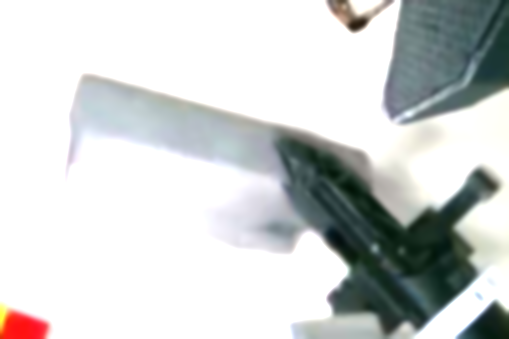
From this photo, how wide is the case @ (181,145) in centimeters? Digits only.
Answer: 10.9
